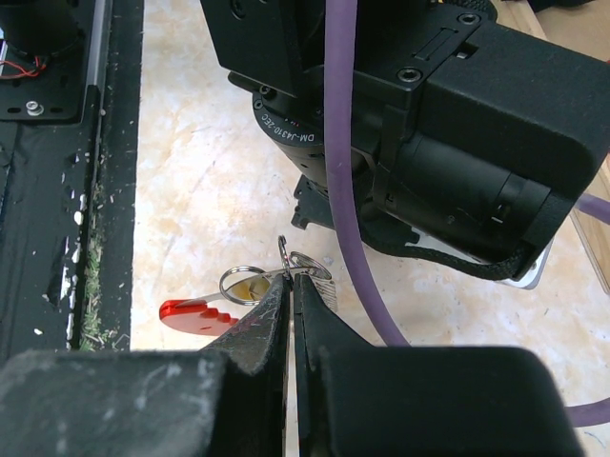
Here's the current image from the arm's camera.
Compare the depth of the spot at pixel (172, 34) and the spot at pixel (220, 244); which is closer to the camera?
Looks like the spot at pixel (220, 244).
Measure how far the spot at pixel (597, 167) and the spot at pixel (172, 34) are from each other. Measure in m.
They're about 0.435 m apart.
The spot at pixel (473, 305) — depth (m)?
Roughly 0.332 m from the viewpoint.
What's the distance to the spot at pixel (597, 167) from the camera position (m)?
0.095 m from the camera.
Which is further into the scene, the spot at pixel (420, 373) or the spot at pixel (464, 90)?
The spot at pixel (464, 90), it's more distant.
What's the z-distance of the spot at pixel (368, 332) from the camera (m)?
Its depth is about 0.310 m.
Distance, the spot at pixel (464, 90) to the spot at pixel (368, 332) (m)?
It comes to 0.242 m.
